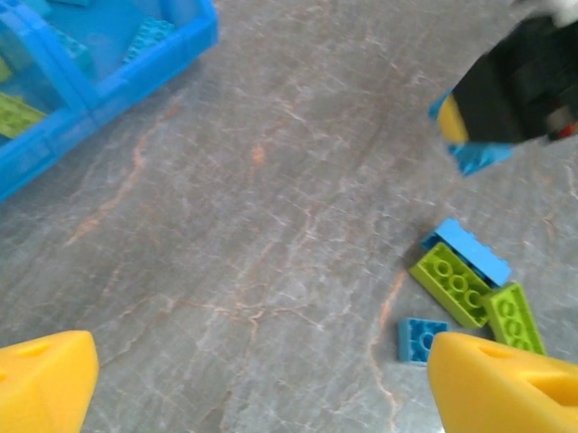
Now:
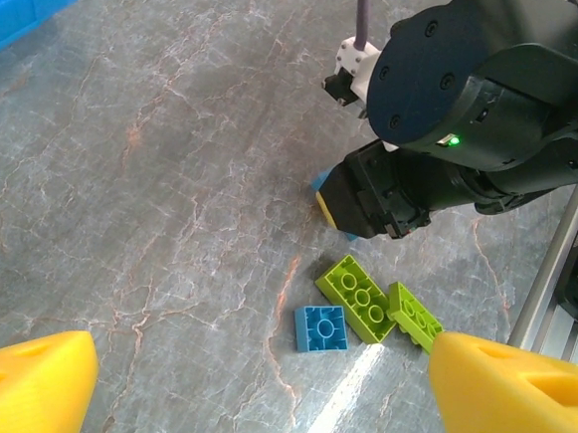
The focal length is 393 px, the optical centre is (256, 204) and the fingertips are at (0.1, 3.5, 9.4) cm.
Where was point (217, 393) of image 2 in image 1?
[320, 387]
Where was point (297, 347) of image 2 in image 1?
[399, 357]
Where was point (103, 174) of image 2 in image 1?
[232, 187]
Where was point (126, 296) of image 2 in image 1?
[246, 291]
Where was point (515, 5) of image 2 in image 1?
out of view
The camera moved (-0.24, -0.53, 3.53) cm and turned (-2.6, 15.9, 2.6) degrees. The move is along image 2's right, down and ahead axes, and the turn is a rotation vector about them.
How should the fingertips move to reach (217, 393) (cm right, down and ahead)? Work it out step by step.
Match in image 1: (320, 387)
Lens distortion: small
Corrected for the turn = (320, 387) rotated by (2.6, -15.9, -2.6) degrees = (218, 364)
Parallax in y = 364 - 393 = -29 px
Pixels from centre = 364 - 204 = 160 px
Depth = (focal length × move down - pixels from centre × move ahead) / parallax = (393 × (-0.53) - 160 × 3.53) / (-29) = (-208.29 - 564.8) / (-29) = -773.09 / (-29) = 26.7 cm
Right of the camera = (x - centre x) × depth / focal length = (217 - 256) × 26.7 / 393 = -2.6 cm
Down from the camera = (y - centre y) × depth / focal length = (393 - 204) × 26.7 / 393 = 12.8 cm
From the fingertips = (right, down, depth) - fingertips = (-2.6, 12.8, 26.7) - (0.1, 3.5, 9.4) = (-2.7, 9.3, 17.3) cm
Between the fingers? no
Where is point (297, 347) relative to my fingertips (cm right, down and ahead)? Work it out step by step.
Match in image 1: (399, 357)
Lens distortion: small
Corrected for the turn = (399, 357) rotated by (2.6, -15.9, -2.6) degrees = (289, 325)
Parallax in y = 325 - 347 = -22 px
Pixels from centre = 325 - 204 = 121 px
Depth = (focal length × move down - pixels from centre × move ahead) / parallax = (393 × (-0.53) - 121 × 3.53) / (-22) = (-208.29 - 427.13) / (-22) = -635.42 / (-22) = 28.9 cm
Right of the camera = (x - centre x) × depth / focal length = (297 - 256) × 28.9 / 393 = 3.0 cm
Down from the camera = (y - centre y) × depth / focal length = (347 - 204) × 28.9 / 393 = 10.5 cm
From the fingertips = (right, down, depth) - fingertips = (3.0, 10.5, 28.9) - (0.1, 3.5, 9.4) = (2.9, 7.0, 19.5) cm
Between the fingers? no
